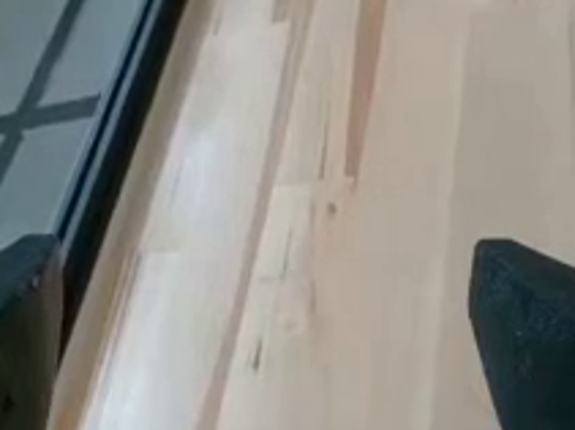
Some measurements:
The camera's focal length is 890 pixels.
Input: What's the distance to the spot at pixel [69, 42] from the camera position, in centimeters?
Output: 235.4
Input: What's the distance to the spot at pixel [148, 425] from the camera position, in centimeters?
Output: 37.1
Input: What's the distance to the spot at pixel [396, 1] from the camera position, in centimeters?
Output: 45.4
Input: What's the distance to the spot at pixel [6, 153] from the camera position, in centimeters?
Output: 217.7
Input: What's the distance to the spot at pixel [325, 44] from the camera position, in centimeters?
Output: 46.0
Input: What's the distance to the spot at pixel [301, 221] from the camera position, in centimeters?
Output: 39.8
